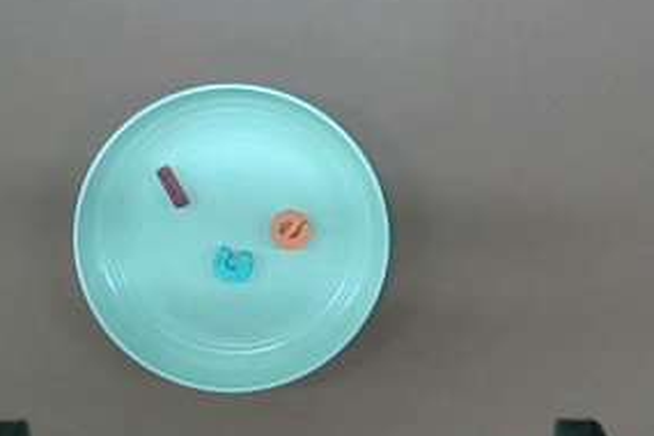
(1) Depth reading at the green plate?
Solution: 576 mm
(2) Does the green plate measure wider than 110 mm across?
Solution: yes
